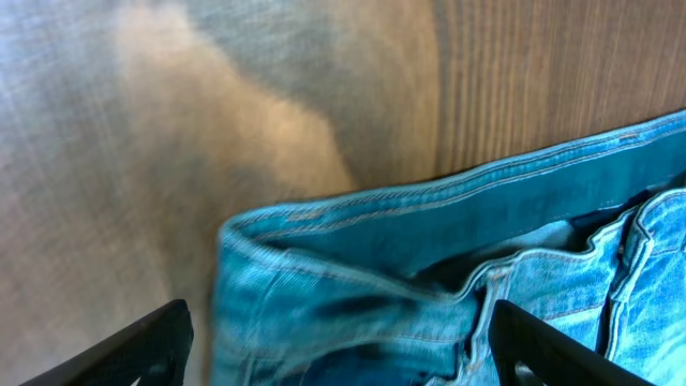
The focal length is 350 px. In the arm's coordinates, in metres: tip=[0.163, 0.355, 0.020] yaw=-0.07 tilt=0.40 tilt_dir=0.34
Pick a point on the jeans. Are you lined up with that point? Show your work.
Jeans: at (366, 275)
Where the gripper would land: (313, 271)
Gap right in the image: about 0.020 m
Gap up in the image: about -0.006 m
Image right, in the arm's axes = (cos(yaw), sin(yaw)) = (cos(-0.07), sin(-0.07)) = (0.998, -0.070)
Image up, in the arm's axes = (-sin(yaw), cos(yaw)) = (0.070, 0.998)
Move = gap right * image right + gap up * image up = 0.020 * (0.998, -0.070) + (-0.006) * (0.070, 0.998) = (0.020, -0.007) m
New position = tip + move = (0.163, 0.355) + (0.020, -0.007) = (0.183, 0.348) m
Distance to move = sqrt(0.020^2 + (-0.007)^2) = 0.021 m
Lined up (within 0.02 m)? 0.021 >= 0.02, so no
